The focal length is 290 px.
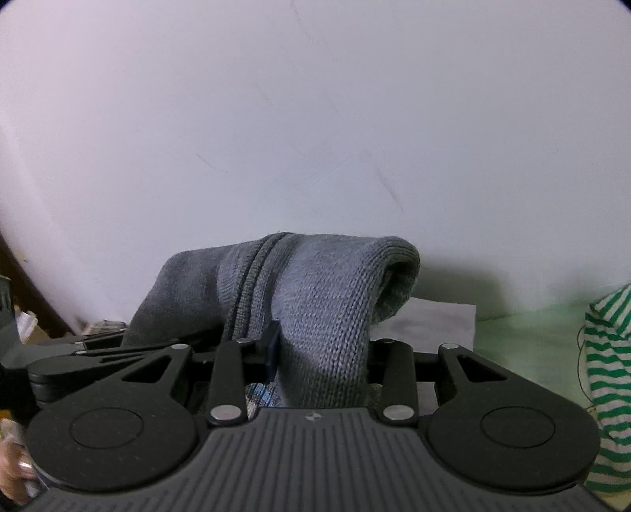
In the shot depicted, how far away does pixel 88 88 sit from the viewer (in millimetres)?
301

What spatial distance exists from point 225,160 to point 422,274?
260mm

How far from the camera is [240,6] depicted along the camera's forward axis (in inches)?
7.69

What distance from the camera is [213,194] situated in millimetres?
352

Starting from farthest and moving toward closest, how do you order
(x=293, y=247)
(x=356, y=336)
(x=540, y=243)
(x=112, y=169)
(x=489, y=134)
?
(x=112, y=169) > (x=540, y=243) > (x=489, y=134) > (x=293, y=247) > (x=356, y=336)

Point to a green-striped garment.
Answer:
[607, 373]

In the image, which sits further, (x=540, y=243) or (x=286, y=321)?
(x=540, y=243)

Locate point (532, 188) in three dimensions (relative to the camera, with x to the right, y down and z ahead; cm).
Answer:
(20.9, -6.4, 21.9)

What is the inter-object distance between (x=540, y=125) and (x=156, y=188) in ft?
1.539

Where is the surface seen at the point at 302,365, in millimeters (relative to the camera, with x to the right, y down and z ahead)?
(-4, 42, 108)

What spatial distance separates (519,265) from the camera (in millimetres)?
271

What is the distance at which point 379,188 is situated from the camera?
279mm

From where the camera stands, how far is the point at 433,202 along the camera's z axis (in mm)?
269

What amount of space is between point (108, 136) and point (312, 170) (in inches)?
13.30

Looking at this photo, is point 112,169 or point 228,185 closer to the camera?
point 228,185

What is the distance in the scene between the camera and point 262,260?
0.148 metres

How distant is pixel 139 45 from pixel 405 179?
0.352 meters

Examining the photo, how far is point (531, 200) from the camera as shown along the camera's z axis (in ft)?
0.744
